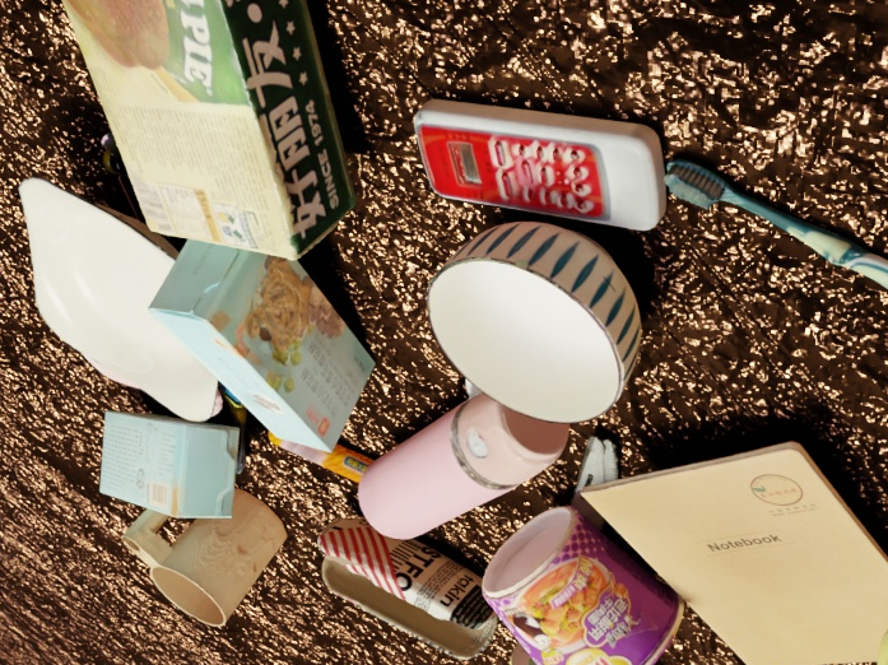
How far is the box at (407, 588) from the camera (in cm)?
97.7
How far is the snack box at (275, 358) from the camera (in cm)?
74.8
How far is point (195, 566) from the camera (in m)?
1.04
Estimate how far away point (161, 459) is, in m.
0.96
